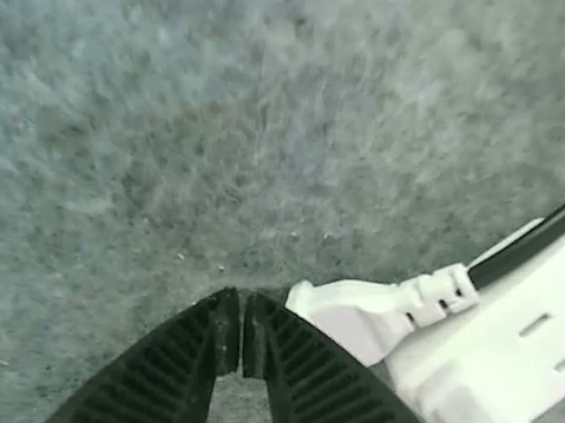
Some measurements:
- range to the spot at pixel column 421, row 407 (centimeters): 11.3
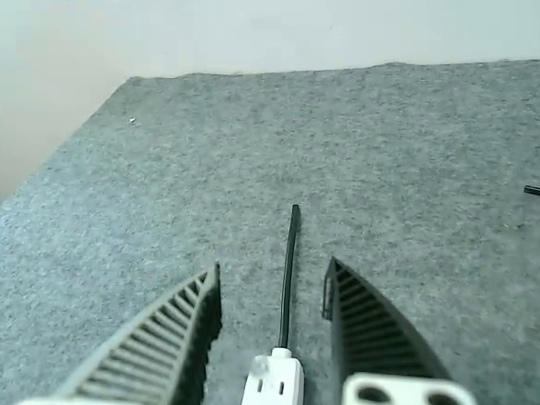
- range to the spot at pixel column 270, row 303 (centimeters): 28.3
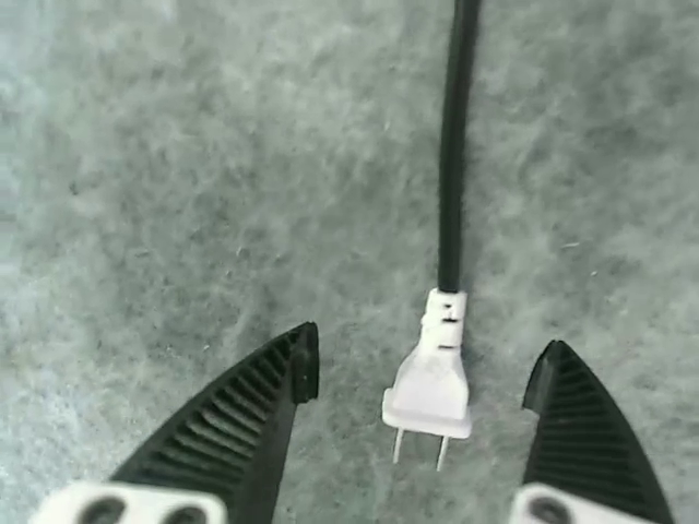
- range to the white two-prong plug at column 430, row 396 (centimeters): 12.9
